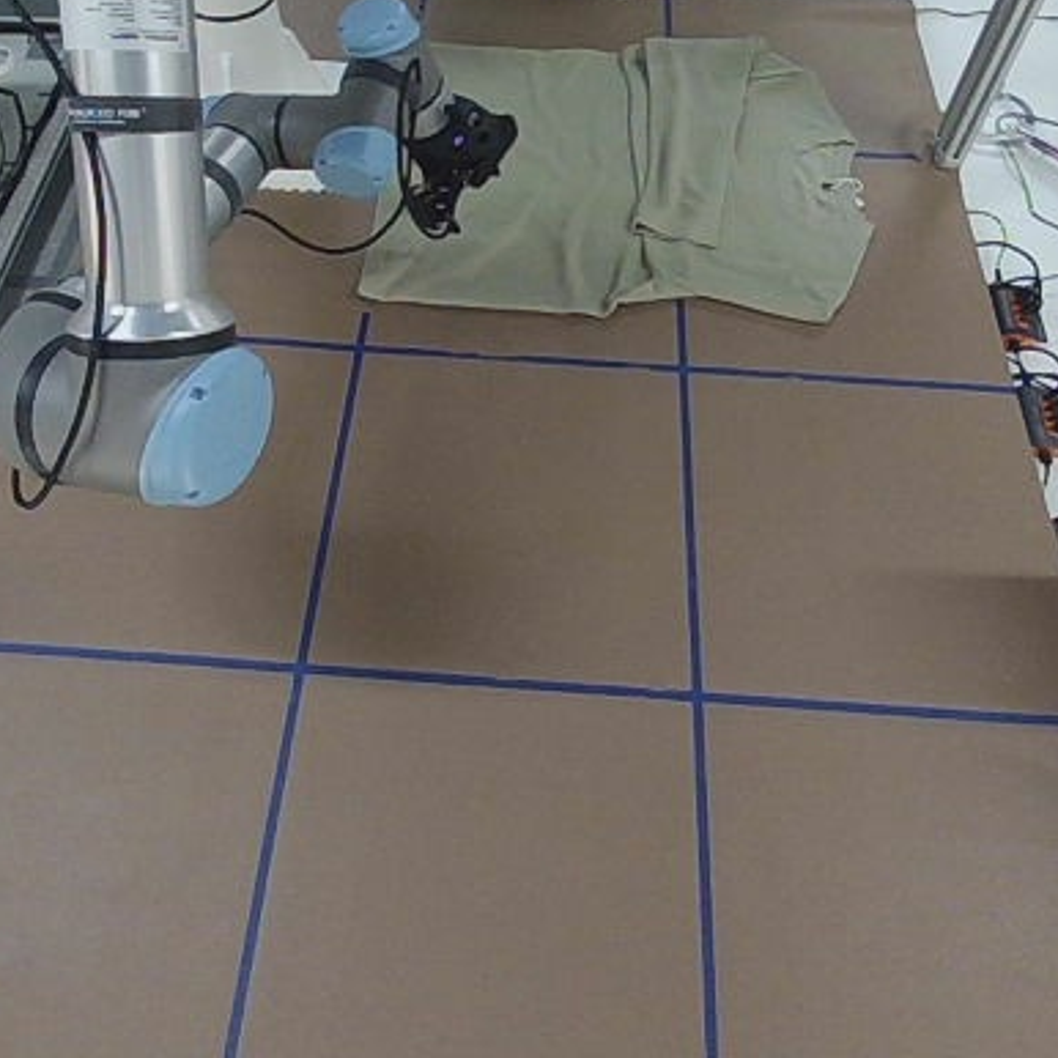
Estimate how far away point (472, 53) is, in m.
1.575
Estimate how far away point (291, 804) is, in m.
0.948
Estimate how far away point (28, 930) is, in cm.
88.7
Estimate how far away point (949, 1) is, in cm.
184.2
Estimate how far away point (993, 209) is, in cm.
153.7
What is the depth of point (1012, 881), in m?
0.910
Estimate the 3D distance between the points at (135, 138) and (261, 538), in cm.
55.4
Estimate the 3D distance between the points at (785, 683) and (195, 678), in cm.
59.0
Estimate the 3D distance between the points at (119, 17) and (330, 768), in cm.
68.6
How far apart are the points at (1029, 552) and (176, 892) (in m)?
0.923
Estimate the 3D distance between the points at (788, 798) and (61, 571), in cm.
77.3
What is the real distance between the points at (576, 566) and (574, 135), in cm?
67.6
